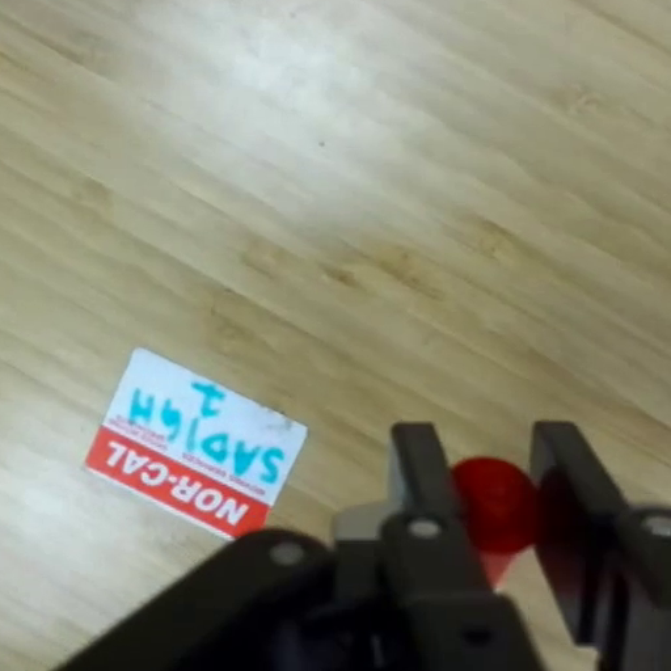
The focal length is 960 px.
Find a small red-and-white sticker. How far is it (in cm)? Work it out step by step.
Location: (198, 448)
Edge pixels: (111, 406), (279, 488)
Size in the image = sqrt((279 - 111)**2 + (488 - 406)**2) = 187 px
Actual size ~ 5.0 cm
Distance from the camera = focal length * actual size / size in the image = 960 * 5.0 / 187 = 25.7 cm
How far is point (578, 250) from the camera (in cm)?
23.8
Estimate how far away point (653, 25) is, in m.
0.23
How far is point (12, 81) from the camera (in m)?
0.24
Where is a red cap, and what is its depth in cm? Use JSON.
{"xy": [496, 488], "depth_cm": 16.4}
